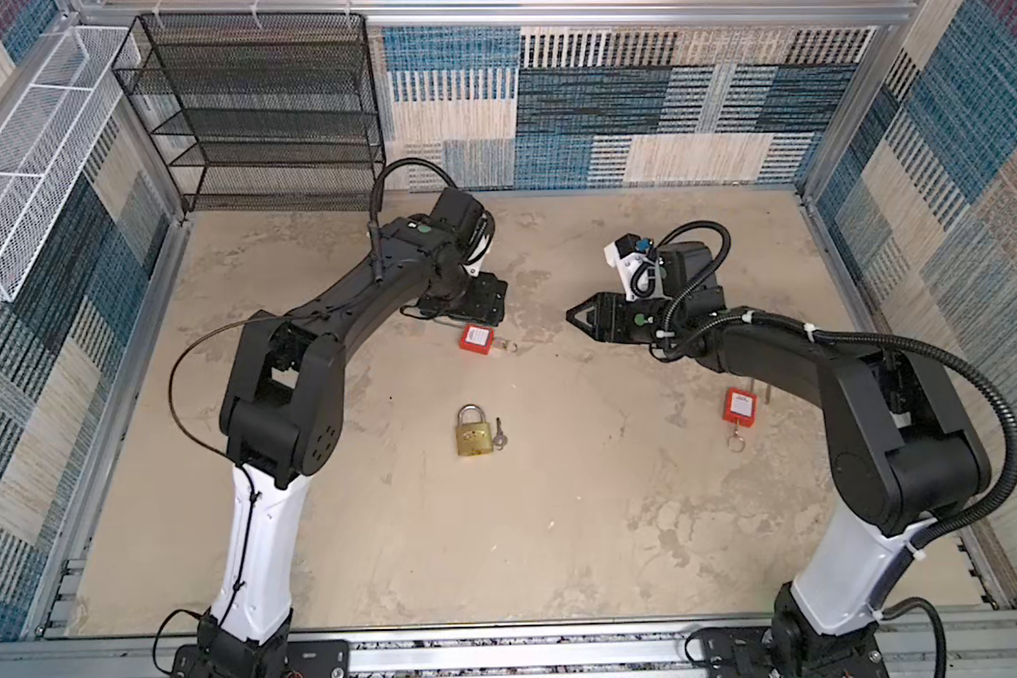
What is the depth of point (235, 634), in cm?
63.3
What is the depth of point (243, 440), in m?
0.570
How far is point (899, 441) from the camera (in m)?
0.501
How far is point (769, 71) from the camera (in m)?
1.100
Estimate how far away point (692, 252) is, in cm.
77.7
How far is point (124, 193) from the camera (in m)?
1.106
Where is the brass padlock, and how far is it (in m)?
(473, 439), 0.914 m
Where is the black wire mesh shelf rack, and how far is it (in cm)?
(247, 111), 112.7 cm
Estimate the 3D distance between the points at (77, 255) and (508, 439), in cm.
67.6
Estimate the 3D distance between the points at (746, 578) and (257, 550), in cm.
58.8
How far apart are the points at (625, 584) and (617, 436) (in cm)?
19.3
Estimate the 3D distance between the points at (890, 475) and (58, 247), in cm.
99.3
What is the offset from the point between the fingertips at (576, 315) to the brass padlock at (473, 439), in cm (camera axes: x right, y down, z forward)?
-15.1, 16.7, -4.9
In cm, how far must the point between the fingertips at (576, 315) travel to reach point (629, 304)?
10.7
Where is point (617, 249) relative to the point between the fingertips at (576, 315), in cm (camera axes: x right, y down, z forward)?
4.8, -9.6, -5.3
